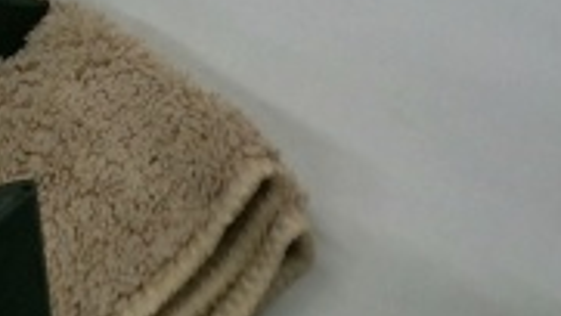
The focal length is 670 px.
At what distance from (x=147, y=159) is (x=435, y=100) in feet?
0.23

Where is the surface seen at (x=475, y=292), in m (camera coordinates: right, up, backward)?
(0.039, -0.027, -0.132)

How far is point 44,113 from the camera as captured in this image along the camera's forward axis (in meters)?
0.17

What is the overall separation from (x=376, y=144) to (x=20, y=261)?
0.09 m

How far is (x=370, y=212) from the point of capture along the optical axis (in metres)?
0.15

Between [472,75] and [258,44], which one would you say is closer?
[472,75]

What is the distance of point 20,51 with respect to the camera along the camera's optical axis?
18.5 centimetres

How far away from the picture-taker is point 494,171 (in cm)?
14.6

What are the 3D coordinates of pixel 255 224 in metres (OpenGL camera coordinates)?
(-0.005, -0.014, -0.137)

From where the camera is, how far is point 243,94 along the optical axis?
0.17 metres

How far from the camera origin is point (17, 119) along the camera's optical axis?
0.556ft

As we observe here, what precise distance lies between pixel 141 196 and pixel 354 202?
4.7cm

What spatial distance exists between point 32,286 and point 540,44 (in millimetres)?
129

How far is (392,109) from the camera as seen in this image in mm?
161

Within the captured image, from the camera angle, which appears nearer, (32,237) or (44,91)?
(32,237)

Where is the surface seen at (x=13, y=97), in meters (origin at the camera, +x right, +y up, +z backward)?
(-0.069, 0.016, -0.174)

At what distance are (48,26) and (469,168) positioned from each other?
11.9cm

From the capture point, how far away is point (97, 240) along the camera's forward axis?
0.466 feet

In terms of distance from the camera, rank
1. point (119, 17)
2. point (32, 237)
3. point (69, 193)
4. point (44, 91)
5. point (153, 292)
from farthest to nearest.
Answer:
point (119, 17) > point (44, 91) > point (69, 193) > point (153, 292) > point (32, 237)

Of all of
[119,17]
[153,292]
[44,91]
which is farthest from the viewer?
[119,17]

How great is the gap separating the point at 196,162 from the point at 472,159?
61mm

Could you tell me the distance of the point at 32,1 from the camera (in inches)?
7.33
